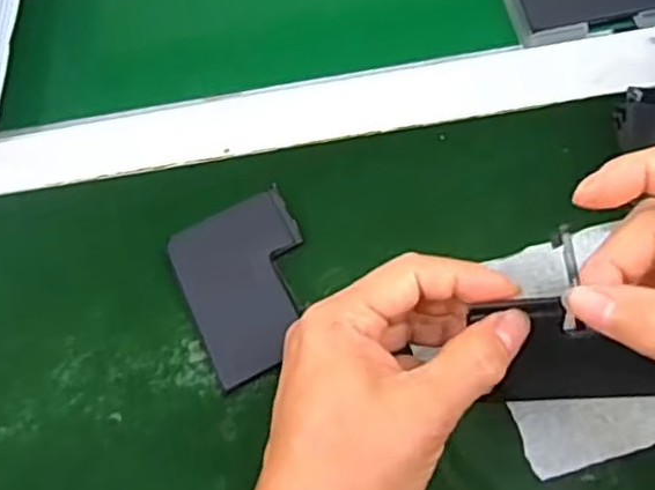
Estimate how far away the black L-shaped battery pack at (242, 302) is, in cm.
36.1
